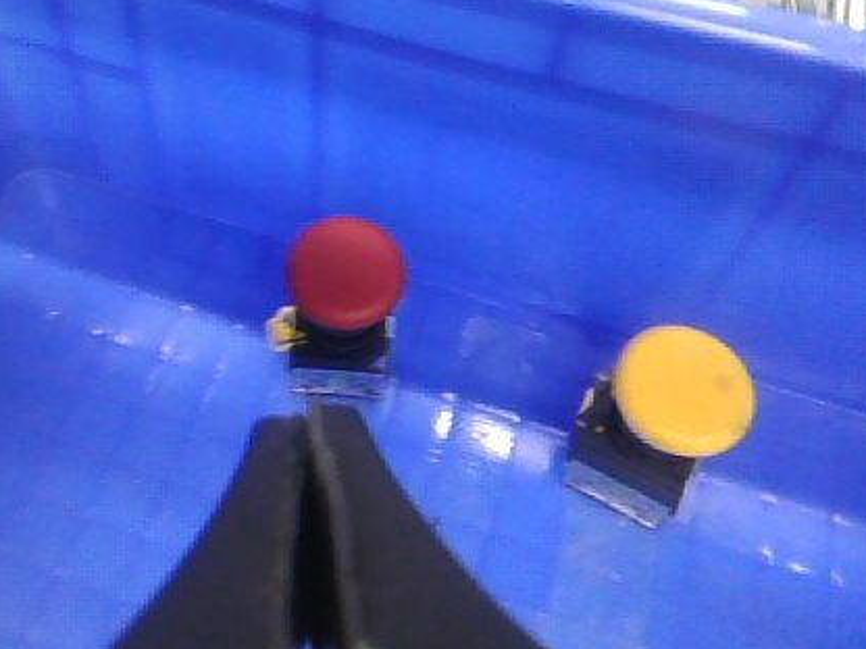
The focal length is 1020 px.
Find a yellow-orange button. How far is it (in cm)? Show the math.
Position in the image: (681, 387)
Edges: (656, 448), (712, 336)
Size in the image = sqrt((712 - 656)^2 + (448 - 336)^2) = 125 px
Physical size ≈ 3.7 cm
Depth = focal length * physical size / size in the image = 1020 * 3.7 / 125 = 30.2 cm
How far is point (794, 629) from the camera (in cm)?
32.7
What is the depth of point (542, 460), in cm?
35.9
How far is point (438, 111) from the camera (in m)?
0.313
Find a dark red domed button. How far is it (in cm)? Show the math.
Position in the image: (348, 265)
Edges: (288, 273), (404, 273)
Size in the image = 404 - 288 = 116 px
Physical size ≈ 3.6 cm
Depth = focal length * physical size / size in the image = 1020 * 3.6 / 116 = 31.7 cm
